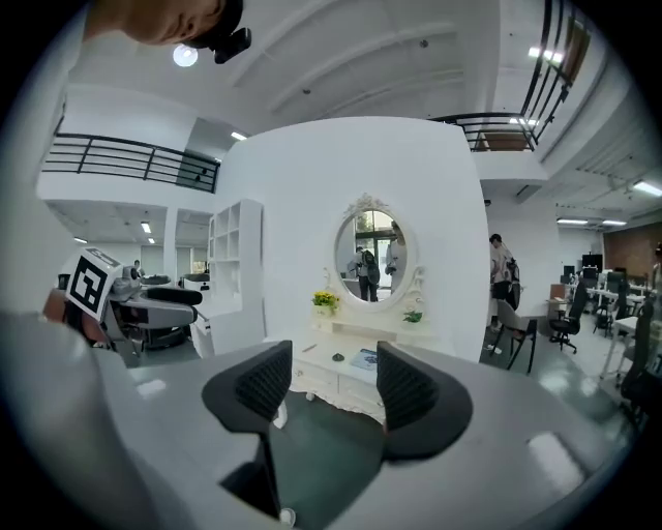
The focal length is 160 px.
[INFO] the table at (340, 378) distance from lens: 57 cm
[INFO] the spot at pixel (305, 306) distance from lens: 126 cm
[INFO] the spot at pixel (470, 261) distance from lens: 65 cm
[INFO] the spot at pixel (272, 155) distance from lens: 156 cm
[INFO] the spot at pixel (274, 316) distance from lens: 153 cm
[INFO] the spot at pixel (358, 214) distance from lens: 96 cm
